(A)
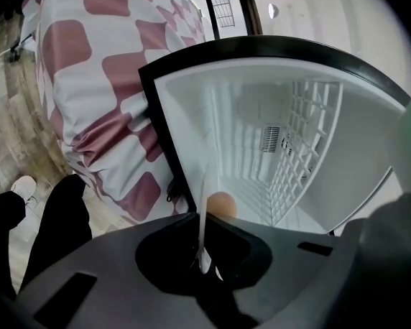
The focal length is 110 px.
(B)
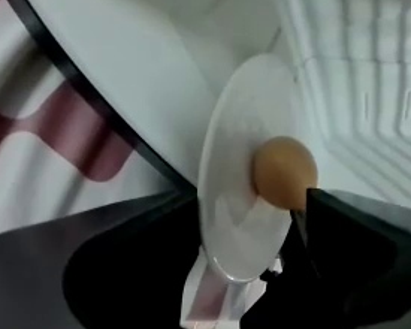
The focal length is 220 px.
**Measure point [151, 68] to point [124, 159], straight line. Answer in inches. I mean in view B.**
approximately 2.9 inches

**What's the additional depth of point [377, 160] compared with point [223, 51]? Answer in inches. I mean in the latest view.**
approximately 6.3 inches

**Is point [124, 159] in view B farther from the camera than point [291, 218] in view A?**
no

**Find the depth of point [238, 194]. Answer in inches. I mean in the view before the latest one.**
approximately 15.0 inches

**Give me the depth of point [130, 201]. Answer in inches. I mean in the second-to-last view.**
approximately 5.3 inches

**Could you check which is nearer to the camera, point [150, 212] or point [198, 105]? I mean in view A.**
point [150, 212]

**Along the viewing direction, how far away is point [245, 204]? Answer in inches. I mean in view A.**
approximately 13.6 inches

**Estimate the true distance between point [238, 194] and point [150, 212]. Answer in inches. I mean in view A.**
approximately 11.8 inches

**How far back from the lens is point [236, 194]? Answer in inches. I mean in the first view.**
approximately 14.9 inches

